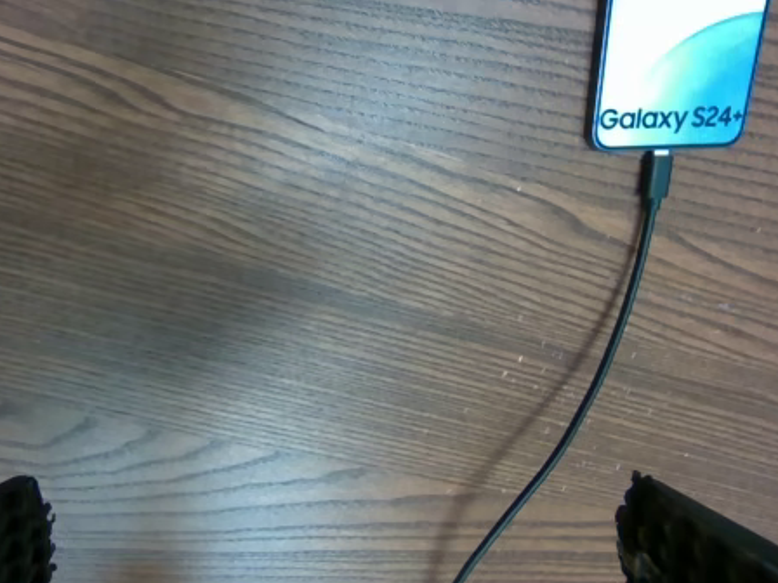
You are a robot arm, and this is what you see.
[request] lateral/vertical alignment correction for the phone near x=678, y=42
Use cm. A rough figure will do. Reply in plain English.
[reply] It needs 16 centimetres to the right and 7 centimetres up.
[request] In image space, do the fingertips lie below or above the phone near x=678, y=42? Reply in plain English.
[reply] In the picture, the fingertips are below the phone near x=678, y=42.
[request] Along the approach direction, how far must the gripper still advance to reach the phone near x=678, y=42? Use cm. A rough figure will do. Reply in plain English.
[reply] 20 centimetres.
